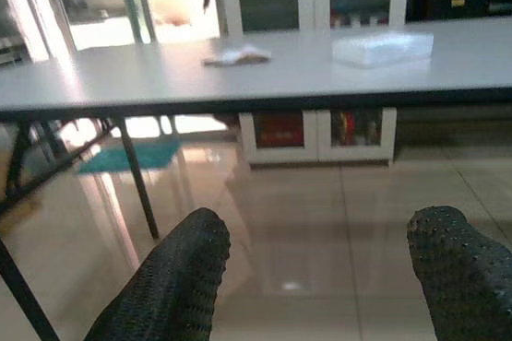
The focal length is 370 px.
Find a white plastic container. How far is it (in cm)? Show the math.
Pixel: (383, 48)
Endpoints: (333, 56), (433, 40)
Apparent size = √((433 − 333)² + (56 − 40)²) = 101 px
Real size ≈ 16.9 cm
Depth = focal length × real size ÷ apparent size = 370 × 16.9 ÷ 101 = 61.9 cm
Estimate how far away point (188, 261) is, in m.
0.076
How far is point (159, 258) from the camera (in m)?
0.076
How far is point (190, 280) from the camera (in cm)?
7.3
